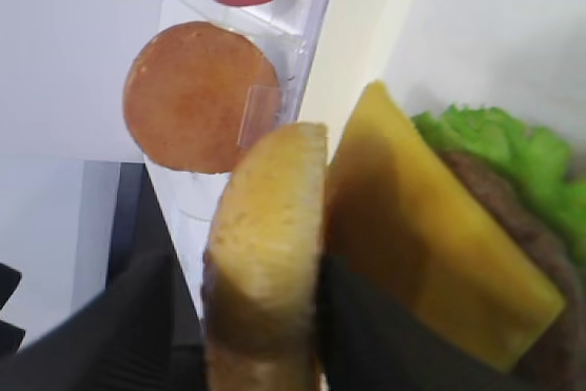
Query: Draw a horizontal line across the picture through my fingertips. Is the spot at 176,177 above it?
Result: Yes.
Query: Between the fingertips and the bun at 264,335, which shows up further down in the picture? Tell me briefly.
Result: The bun at 264,335 is further down in the picture.
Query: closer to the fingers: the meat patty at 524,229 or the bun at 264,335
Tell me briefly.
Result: The bun.
